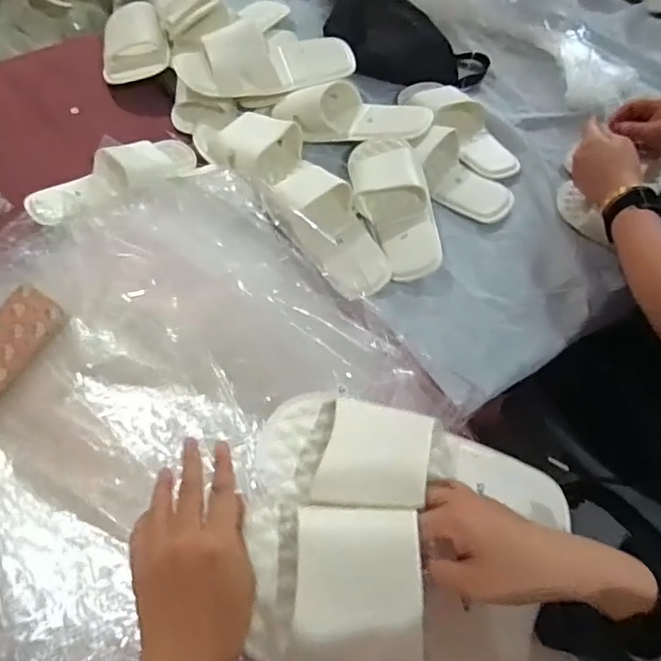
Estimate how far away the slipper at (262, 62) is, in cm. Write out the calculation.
Edges: (172, 65), (351, 50)
True size parallel to the image plane ≈ 27.4 cm
Apparent size = √((351 − 172)² + (65 − 50)²) = 180 px
Focal length ≈ 550 px
Depth = focal length × true size / apparent size = 550 × 27.4 / 180 = 83.7 cm
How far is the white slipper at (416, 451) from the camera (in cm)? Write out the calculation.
Edges: (256, 456), (560, 488)
True size parallel to the image plane ≈ 25.0 cm
Apparent size = √((560 − 256)² + (488 − 456)²) = 306 px
Depth = focal length × true size / apparent size = 550 × 25.0 / 306 = 44.9 cm
